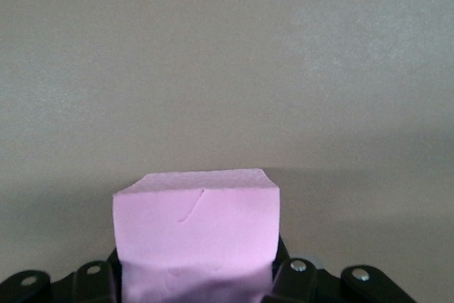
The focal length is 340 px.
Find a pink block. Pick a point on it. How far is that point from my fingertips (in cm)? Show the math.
Where the fingertips would meet: pixel (204, 233), depth ~ 16.4 cm
Pink block: pixel (196, 233), depth ~ 11.7 cm
Forward = object depth - fingertip depth = 11.7 - 16.4 = -4.7 cm
Right of the fingertips ~ 0.0 cm
Down from the fingertips ~ -1.7 cm
Total distance = sqrt(forward**2 + right**2 + down**2) = sqrt((-4.7)**2 + 0.0**2 + (-1.7)**2) = 5.0 cm
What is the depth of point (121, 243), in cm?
11.8
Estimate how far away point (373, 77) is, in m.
0.192
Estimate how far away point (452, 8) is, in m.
0.191
